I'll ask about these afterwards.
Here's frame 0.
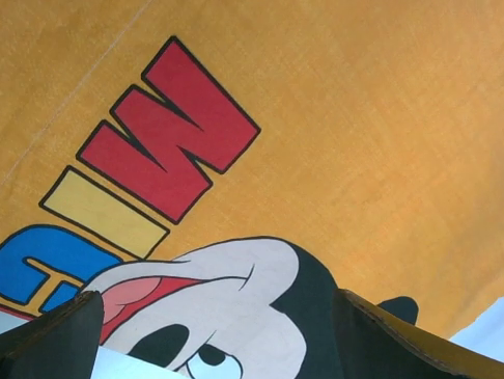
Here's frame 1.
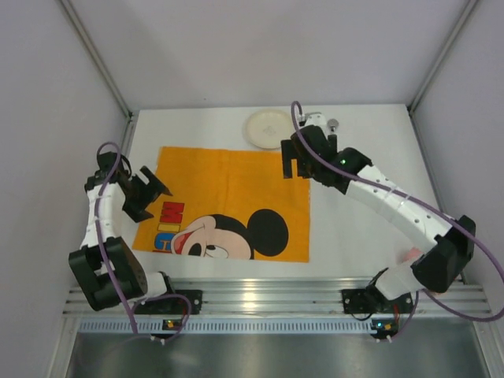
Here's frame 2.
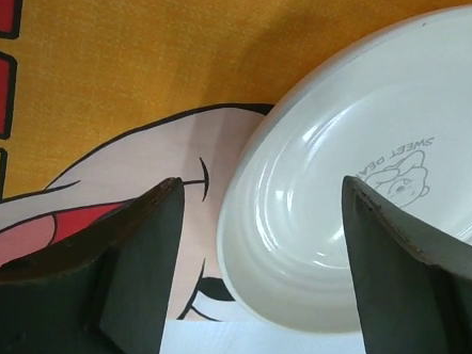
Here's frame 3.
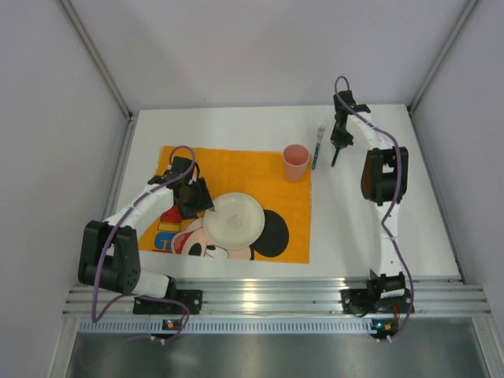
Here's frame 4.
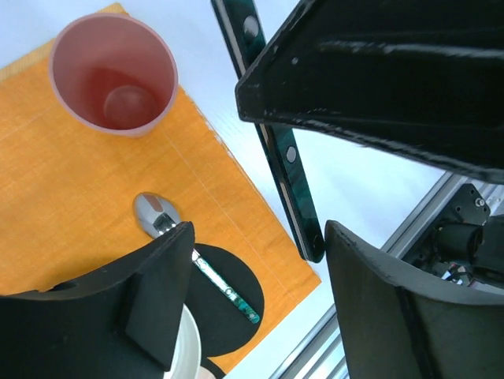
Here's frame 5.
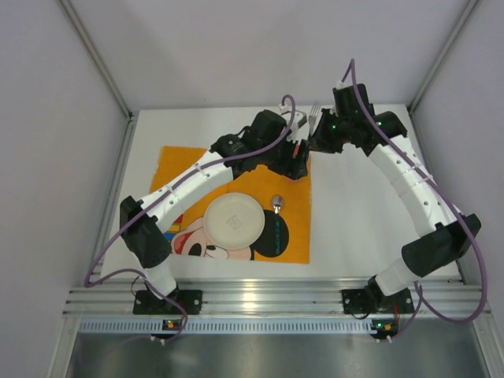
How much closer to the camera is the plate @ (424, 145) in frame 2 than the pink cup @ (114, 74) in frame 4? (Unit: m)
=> 0.104 m
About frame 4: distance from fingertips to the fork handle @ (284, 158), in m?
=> 0.045 m
